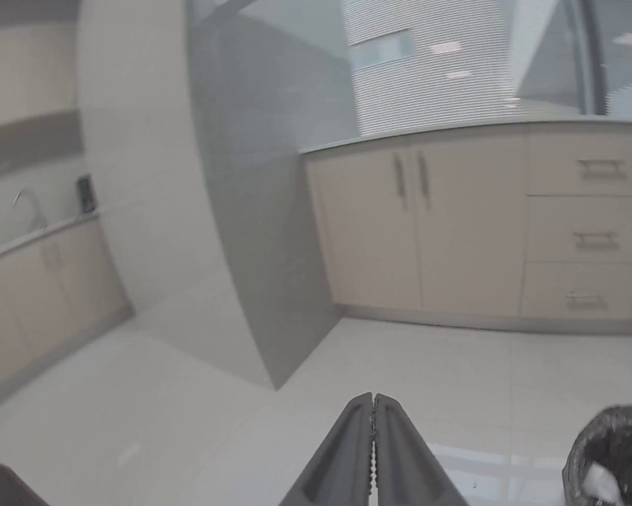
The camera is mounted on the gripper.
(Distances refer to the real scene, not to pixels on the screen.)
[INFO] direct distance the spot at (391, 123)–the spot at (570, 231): 39.4 inches
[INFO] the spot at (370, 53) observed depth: 47.3 inches
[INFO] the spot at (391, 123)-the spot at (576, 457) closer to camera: The spot at (576, 457)
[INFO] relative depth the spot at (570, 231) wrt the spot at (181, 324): -21.5 inches
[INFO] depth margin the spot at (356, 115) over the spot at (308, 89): 13.6 inches
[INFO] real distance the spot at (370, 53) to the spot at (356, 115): 13.3 inches
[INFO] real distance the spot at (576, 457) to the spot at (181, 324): 53.4 inches
